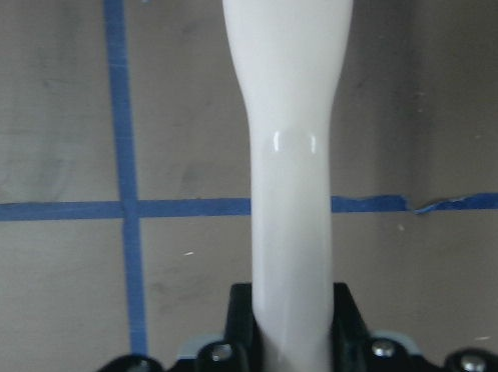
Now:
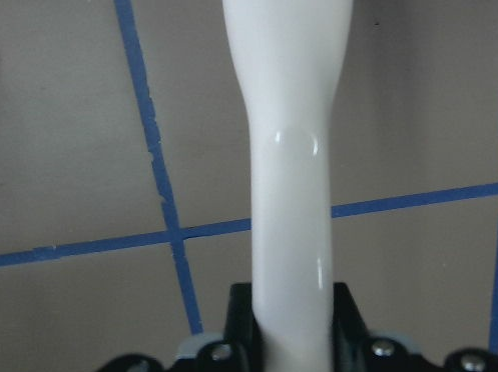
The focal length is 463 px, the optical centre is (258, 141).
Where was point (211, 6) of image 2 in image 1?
out of view
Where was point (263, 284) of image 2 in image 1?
moved
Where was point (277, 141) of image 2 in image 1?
moved
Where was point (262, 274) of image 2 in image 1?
moved
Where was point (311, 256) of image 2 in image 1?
moved
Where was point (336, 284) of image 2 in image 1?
on the gripper
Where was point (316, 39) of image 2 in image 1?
moved
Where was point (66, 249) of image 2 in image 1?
out of view
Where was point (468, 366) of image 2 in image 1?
on the gripper
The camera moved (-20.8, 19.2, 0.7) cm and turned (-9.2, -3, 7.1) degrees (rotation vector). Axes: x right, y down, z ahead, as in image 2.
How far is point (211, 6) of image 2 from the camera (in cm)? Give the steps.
Match in image 1: out of view, so can't triangulate
Depth by eye ≈ 28.1 cm
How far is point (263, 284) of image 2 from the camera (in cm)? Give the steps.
Match in image 1: it moved, so can't triangulate
Depth by eye ≈ 13.4 cm
